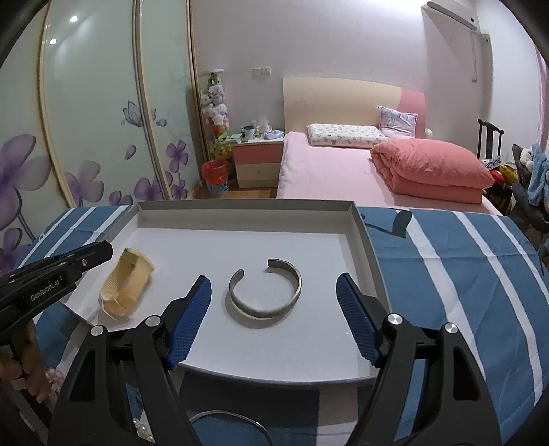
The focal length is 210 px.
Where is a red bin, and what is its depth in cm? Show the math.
Pixel: (215, 177)
Edge pixels: (203, 177), (228, 177)
Span in the image = 228 − 203 = 25 px
Physical span ≈ 23.3 cm
Distance from the camera = focal length × physical span / span in the image = 210 × 23.3 / 25 = 195.7 cm
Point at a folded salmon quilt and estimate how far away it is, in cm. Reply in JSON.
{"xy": [429, 172], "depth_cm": 79.7}
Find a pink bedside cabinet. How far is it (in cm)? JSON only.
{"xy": [257, 165], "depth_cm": 186.4}
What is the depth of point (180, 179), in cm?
170.9
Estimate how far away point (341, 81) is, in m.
1.582
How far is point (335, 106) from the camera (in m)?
1.717
